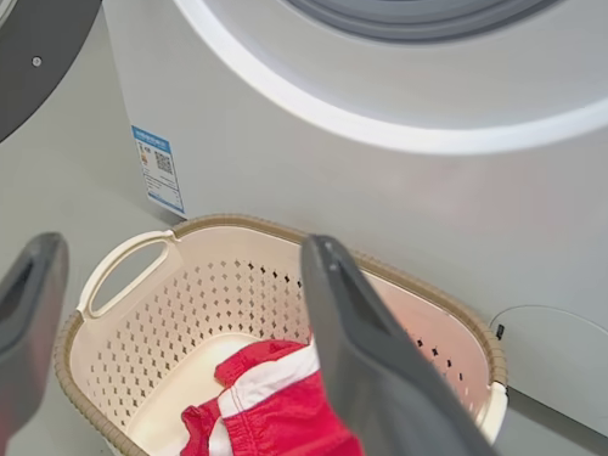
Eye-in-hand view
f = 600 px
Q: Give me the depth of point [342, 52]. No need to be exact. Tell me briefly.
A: Looks like 46 centimeters.
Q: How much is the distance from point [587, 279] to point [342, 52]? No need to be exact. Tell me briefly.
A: Roughly 22 centimeters in a straight line.
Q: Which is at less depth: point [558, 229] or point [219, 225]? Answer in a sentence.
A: Point [558, 229] is nearer the lens.
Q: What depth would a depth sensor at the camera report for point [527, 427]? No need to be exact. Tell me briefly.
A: 55 centimeters, roughly.
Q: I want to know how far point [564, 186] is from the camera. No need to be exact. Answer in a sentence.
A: Point [564, 186] sits about 40 centimeters away.
